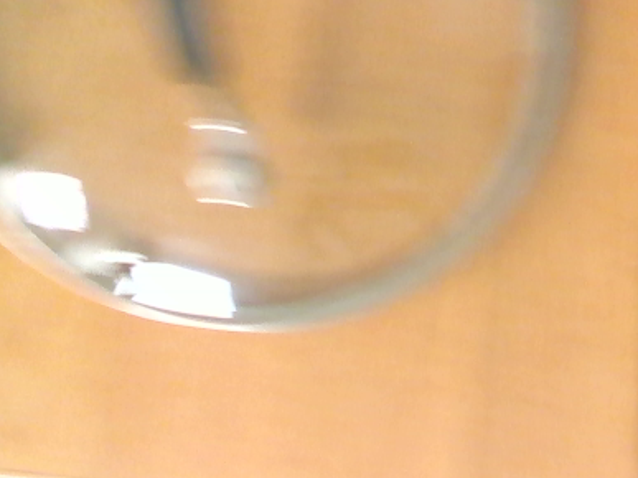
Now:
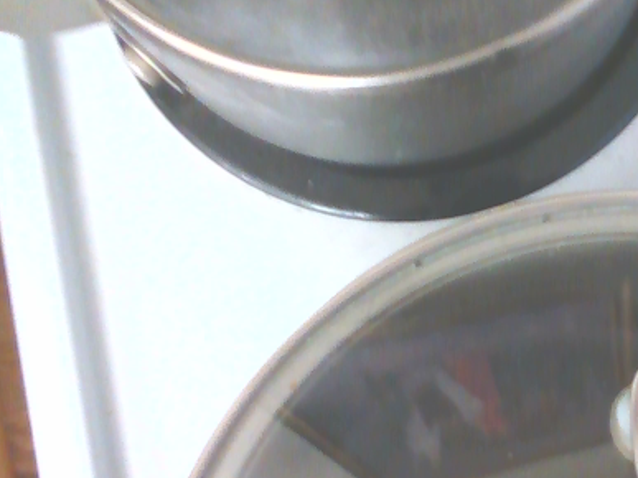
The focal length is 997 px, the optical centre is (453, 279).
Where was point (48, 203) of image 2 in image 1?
out of view
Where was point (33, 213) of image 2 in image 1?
out of view
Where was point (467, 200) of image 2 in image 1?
out of view
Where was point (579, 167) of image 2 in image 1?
out of view
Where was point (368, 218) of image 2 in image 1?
out of view
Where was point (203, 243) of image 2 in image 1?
out of view
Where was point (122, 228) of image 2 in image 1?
out of view
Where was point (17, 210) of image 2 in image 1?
out of view
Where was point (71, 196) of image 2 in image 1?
out of view
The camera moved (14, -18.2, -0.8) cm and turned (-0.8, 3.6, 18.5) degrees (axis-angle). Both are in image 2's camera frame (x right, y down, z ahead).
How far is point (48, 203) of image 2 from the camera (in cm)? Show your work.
Same point in image 1: out of view, so can't triangulate
Estimated depth ≈ 31.1 cm
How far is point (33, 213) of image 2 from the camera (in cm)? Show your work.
Same point in image 1: out of view, so can't triangulate
Estimated depth ≈ 31.0 cm
